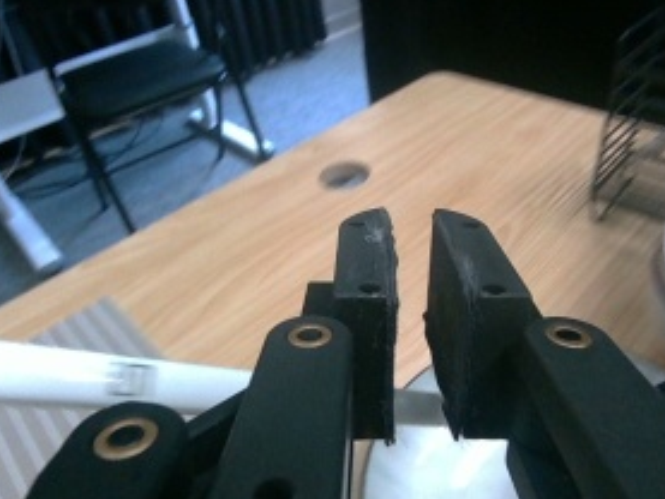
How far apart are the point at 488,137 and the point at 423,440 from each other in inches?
13.95

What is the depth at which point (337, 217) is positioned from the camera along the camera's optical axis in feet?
1.498

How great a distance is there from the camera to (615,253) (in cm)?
37.7

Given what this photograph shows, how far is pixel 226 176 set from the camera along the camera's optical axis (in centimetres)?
173.2

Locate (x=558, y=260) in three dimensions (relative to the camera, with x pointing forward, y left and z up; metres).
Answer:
(0.380, -0.168, -0.008)

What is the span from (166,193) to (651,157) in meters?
1.527

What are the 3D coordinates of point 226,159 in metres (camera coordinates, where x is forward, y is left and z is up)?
(1.813, 0.362, 0.311)

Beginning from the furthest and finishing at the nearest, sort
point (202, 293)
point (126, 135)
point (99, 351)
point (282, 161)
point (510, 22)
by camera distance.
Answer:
point (126, 135) > point (510, 22) > point (282, 161) > point (202, 293) > point (99, 351)

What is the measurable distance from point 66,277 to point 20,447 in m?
0.157

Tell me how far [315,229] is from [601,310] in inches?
9.05

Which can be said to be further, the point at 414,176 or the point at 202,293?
the point at 414,176

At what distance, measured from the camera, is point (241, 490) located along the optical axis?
4.9cm

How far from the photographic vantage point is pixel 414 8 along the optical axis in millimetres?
1428

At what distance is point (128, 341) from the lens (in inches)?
14.84

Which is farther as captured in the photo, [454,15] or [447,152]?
[454,15]

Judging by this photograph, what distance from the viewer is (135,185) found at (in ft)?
5.797

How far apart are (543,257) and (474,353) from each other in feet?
1.100

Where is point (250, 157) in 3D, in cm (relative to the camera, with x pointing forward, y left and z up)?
(180.2, 27.8, 31.8)

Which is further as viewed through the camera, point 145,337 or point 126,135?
point 126,135

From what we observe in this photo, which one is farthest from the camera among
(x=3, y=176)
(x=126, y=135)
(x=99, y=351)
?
(x=126, y=135)

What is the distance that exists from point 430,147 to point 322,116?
152.0 cm

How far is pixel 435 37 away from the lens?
1.496 meters

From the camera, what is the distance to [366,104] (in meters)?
2.008
